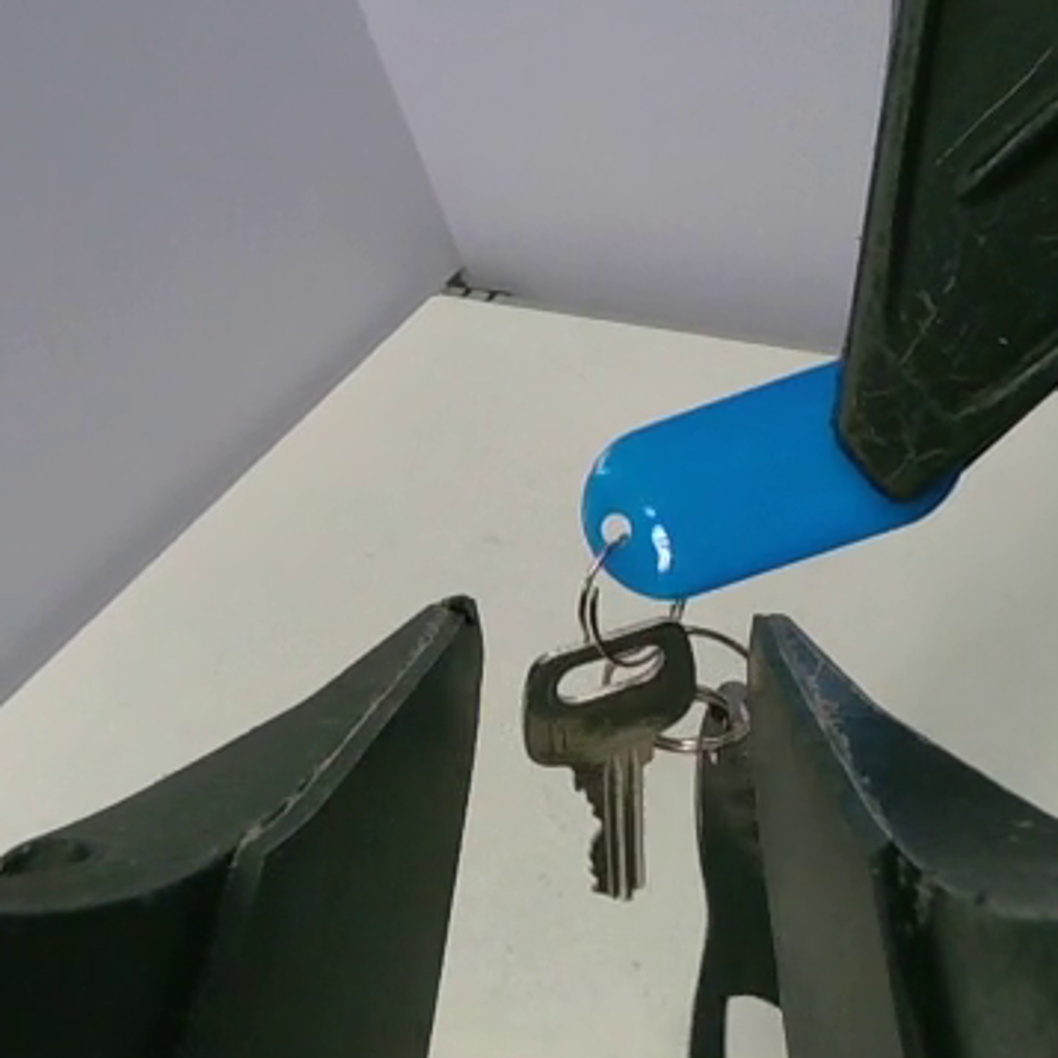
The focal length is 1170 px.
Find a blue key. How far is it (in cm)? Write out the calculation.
Location: (733, 487)
Edges: (732, 398), (787, 561)
Span in the image = √((787 − 732)² + (561 − 398)²) = 172 px
True span ≈ 2.1 cm
Depth = focal length × true span ÷ span in the image = 1170 × 2.1 ÷ 172 = 14.3 cm
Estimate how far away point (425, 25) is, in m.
0.885
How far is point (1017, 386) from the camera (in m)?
0.131
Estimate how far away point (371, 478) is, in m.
0.850
